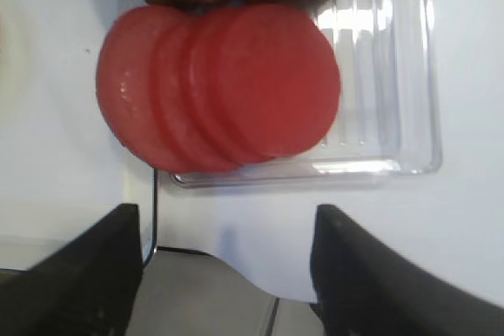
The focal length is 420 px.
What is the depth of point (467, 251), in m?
0.243
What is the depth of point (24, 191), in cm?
28.9
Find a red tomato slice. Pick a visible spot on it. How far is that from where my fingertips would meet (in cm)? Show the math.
Where the fingertips would meet: pixel (226, 235), depth: about 12.2 cm
Red tomato slice: pixel (124, 65), depth: about 19.1 cm
Ahead = object depth - fingertip depth = 19.1 - 12.2 = 6.9 cm
Right of the fingertips: about -4.6 cm
Down from the fingertips: about -6.2 cm
Distance = sqrt(ahead^2 + right^2 + down^2) = sqrt(6.9^2 + (-4.6)^2 + (-6.2)^2) = 10.4 cm
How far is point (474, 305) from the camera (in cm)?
6.9
